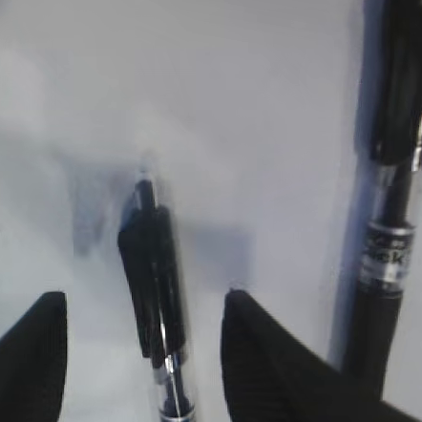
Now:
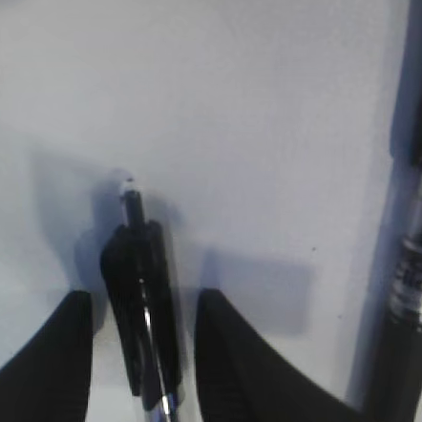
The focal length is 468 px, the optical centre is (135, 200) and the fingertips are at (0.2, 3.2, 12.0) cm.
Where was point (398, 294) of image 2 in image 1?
[365, 266]
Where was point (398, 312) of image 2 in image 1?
[366, 281]
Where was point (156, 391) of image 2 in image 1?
[161, 352]
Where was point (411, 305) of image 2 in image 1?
[376, 275]
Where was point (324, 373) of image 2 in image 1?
[308, 332]
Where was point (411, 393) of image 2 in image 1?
[381, 348]
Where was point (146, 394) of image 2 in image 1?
[155, 355]
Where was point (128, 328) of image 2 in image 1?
[139, 299]
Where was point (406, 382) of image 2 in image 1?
[376, 339]
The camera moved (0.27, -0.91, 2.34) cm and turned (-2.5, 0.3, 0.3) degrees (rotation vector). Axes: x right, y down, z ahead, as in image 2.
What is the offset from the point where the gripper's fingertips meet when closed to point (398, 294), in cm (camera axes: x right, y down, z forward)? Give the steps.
In image 1: (365, 266)
Lens distortion: small
With the camera's turn undone = (365, 266) rotated by (2.5, -0.3, -0.3) degrees = (361, 244)
Parallax in y = 244 - 294 = -50 px
Pixels from centre = 244 - 200 = 44 px
Depth = (focal length * move down - pixels from centre * move ahead) / parallax = (468 * (-0.91) - 44 * 2.34) / (-50) = (-425.88 - 102.96) / (-50) = -528.84 / (-50) = 10.6 cm
Right of the camera = (x - centre x) * depth / focal length = (398 - 135) * 10.6 / 468 = 6.0 cm
Down from the camera = (y - centre y) * depth / focal length = (294 - 200) * 10.6 / 468 = 2.1 cm
From the fingertips = (right, down, depth) - fingertips = (6.0, 2.1, 10.6) - (0.2, 3.2, 12.0) = (5.8, -1.1, -1.4) cm
Between the fingers? no
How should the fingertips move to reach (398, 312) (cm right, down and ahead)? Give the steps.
In image 1: (366, 281)
Lens distortion: small
With the camera's turn undone = (366, 281) rotated by (2.5, -0.3, -0.3) degrees = (362, 259)
Parallax in y = 259 - 312 = -53 px
Pixels from centre = 259 - 200 = 59 px
Depth = (focal length * move down - pixels from centre * move ahead) / parallax = (468 * (-0.91) - 59 * 2.34) / (-53) = (-425.88 - 138.06) / (-53) = -563.94 / (-53) = 10.6 cm
Right of the camera = (x - centre x) * depth / focal length = (398 - 135) * 10.6 / 468 = 6.0 cm
Down from the camera = (y - centre y) * depth / focal length = (312 - 200) * 10.6 / 468 = 2.5 cm
From the fingertips = (right, down, depth) - fingertips = (6.0, 2.5, 10.6) - (0.2, 3.2, 12.0) = (5.8, -0.7, -1.4) cm
Between the fingers? no
